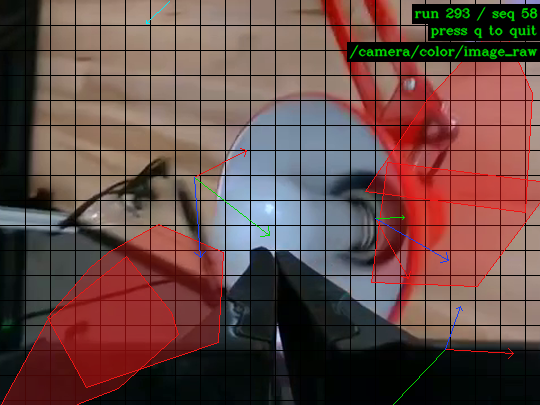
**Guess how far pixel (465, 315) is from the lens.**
263mm.

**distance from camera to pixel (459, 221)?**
259mm.

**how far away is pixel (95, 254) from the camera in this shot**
437mm.

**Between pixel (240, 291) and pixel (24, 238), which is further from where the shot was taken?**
Pixel (24, 238).

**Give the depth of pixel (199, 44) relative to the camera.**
337mm.

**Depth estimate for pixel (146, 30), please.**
363mm.

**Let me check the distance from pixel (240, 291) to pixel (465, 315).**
241mm.

